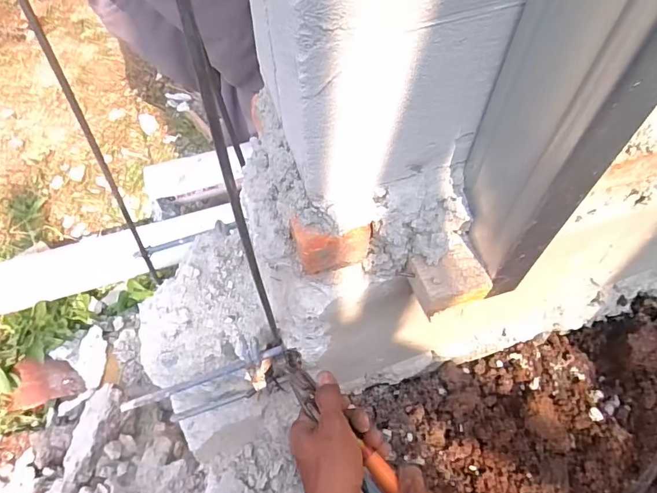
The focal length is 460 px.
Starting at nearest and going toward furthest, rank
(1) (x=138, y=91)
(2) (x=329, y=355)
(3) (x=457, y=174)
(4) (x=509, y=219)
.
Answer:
(4) (x=509, y=219)
(3) (x=457, y=174)
(2) (x=329, y=355)
(1) (x=138, y=91)

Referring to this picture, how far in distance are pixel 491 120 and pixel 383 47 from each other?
101 mm

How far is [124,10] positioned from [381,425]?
0.722 metres

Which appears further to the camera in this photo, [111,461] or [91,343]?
[91,343]

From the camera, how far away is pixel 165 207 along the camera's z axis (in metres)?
0.850

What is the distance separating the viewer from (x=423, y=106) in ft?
0.916

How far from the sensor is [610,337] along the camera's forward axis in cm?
68.5

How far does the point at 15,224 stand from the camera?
3.759ft

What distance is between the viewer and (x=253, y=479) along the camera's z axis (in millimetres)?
592

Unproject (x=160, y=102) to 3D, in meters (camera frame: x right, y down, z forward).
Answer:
(-0.502, -0.432, 1.364)

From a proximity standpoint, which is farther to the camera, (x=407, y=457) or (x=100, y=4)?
(x=100, y=4)

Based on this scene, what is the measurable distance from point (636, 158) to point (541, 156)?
18.1 centimetres

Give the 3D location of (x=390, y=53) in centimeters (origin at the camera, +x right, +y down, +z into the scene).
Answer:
(3.2, -10.0, 23.6)

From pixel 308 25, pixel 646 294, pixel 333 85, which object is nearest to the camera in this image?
pixel 308 25

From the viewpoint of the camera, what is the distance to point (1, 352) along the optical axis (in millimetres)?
919

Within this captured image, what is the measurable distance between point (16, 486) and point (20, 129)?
97.9 centimetres

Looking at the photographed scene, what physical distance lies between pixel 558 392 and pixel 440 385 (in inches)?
6.43

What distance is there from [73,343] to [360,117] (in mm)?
913

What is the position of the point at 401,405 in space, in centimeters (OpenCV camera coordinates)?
(9.6, 20.9, 59.9)

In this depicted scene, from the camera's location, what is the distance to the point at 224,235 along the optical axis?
535 mm

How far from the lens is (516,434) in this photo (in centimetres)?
56.8

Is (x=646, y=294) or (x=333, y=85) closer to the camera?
(x=333, y=85)

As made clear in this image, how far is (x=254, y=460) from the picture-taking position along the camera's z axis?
1.968 feet
